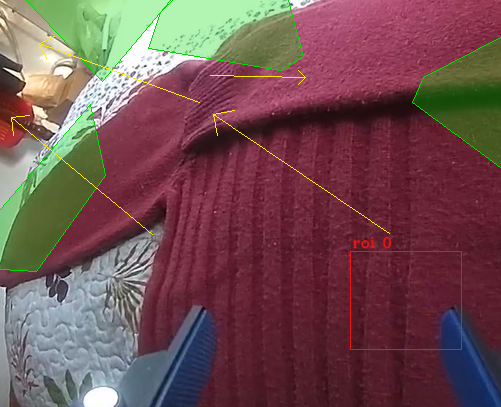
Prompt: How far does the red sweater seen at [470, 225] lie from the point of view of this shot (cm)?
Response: 19.5

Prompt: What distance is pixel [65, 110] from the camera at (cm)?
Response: 252.8

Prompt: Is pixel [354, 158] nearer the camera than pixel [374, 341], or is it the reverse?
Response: pixel [374, 341]

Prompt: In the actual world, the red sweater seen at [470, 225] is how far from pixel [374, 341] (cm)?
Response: 7.6

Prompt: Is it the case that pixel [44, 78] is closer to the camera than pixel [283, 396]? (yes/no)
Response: no

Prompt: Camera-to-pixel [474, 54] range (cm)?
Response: 21.6

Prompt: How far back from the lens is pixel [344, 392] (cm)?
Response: 21.0

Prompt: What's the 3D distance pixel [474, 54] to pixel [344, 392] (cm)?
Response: 20.1

